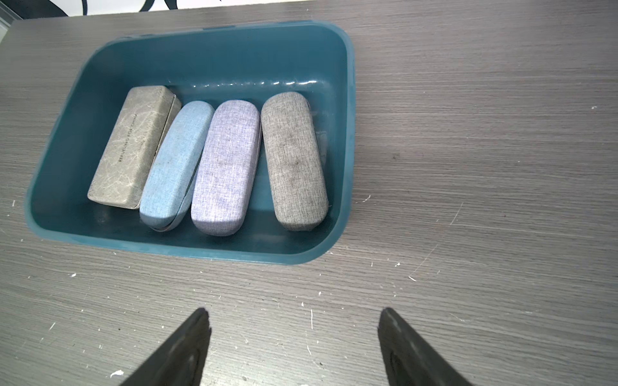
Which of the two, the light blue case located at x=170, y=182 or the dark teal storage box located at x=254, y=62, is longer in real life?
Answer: the dark teal storage box
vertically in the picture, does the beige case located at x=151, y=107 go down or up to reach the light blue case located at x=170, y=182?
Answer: down
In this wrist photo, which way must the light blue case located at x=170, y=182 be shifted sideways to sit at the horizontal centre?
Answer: right
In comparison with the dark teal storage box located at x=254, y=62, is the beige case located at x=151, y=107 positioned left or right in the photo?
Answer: left
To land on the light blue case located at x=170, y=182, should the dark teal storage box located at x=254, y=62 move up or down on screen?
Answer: down
